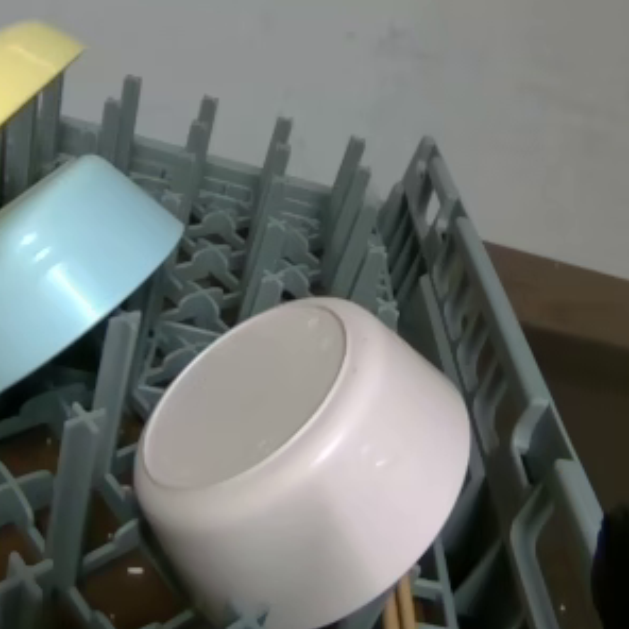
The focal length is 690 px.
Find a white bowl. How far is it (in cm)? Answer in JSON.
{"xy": [307, 453], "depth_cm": 19.1}
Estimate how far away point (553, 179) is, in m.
0.60
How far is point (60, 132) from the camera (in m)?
0.53
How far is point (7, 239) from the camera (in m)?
0.23
